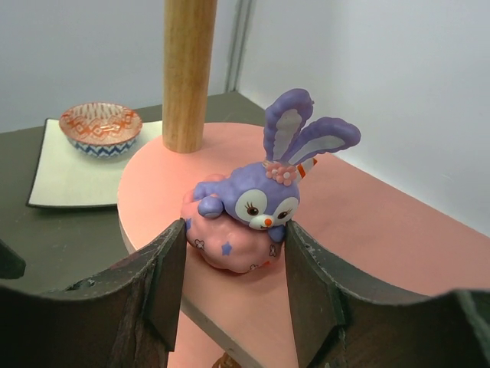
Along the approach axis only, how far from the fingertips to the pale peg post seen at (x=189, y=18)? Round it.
In the pointing direction, the distance still to close between the jaws and the pale peg post seen at (x=189, y=18) is 9cm.
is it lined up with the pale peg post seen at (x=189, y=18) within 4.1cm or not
No.
